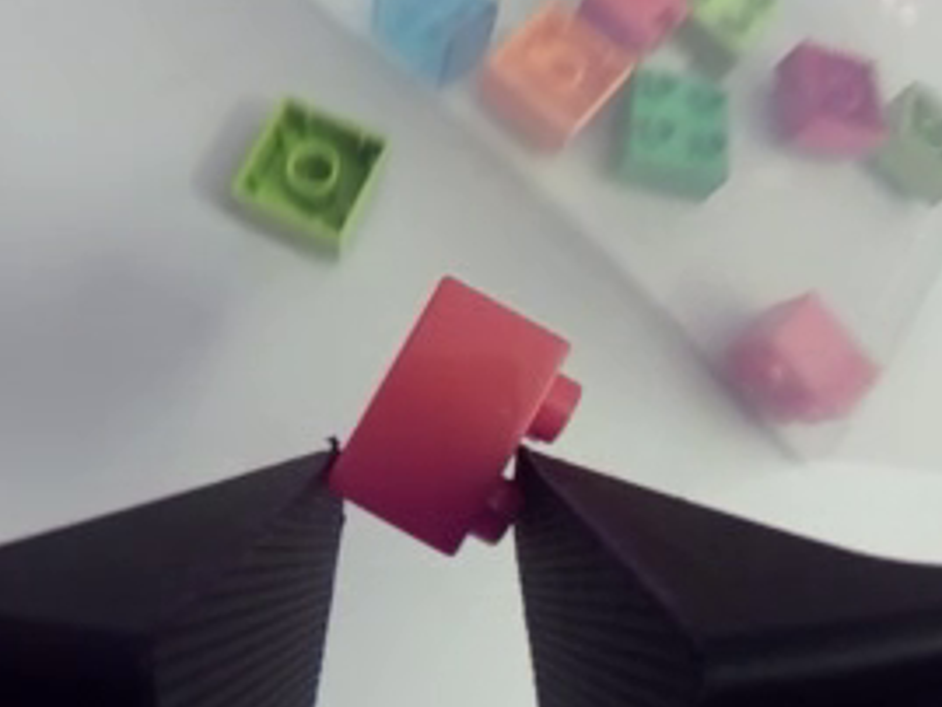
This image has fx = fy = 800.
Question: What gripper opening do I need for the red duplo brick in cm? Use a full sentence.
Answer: The red duplo brick is approximately 2.0 cm in width.

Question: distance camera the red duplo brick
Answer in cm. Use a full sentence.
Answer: The estimated depth of the red duplo brick from the camera is 10.1 cm.

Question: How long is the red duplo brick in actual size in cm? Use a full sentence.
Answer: Measured end to end, the red duplo brick is approximately 3.2 cm.

